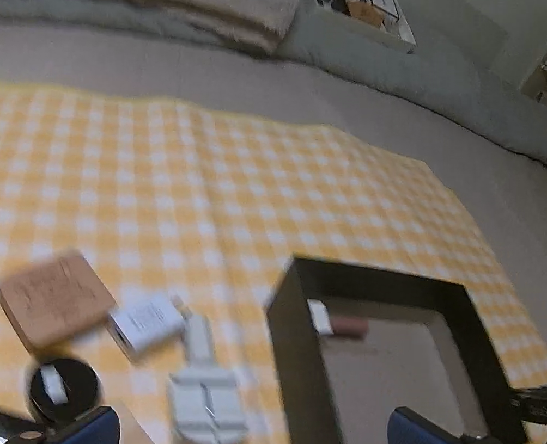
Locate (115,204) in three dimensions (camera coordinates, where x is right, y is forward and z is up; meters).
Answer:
(-0.151, 0.375, 0.021)

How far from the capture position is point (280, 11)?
30.06 inches

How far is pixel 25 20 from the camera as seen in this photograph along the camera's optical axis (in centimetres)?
62.5

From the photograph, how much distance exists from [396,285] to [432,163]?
0.507 metres

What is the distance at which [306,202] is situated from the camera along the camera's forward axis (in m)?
0.492

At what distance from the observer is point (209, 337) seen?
285 mm

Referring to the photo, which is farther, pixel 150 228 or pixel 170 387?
pixel 150 228

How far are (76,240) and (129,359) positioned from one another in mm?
123

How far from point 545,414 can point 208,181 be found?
1.293 ft

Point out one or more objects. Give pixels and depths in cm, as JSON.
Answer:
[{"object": "white charger", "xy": [146, 327], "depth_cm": 26.6}, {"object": "white bin", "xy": [358, 6], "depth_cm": 94.3}, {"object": "brown block", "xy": [56, 300], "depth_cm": 25.2}, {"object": "black round tin", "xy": [64, 389], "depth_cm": 20.7}]

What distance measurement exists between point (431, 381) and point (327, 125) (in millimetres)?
438

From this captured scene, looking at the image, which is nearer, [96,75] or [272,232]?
[272,232]

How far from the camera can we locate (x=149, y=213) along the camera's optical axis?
38.3cm

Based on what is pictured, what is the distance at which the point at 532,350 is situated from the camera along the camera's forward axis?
0.468 metres

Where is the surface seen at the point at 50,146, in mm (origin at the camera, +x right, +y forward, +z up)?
(-240, 397, 95)

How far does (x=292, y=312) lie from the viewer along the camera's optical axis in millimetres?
296

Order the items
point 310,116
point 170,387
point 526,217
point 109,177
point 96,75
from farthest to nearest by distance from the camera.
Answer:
point 526,217 > point 310,116 > point 96,75 > point 109,177 > point 170,387

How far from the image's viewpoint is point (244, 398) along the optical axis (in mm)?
272
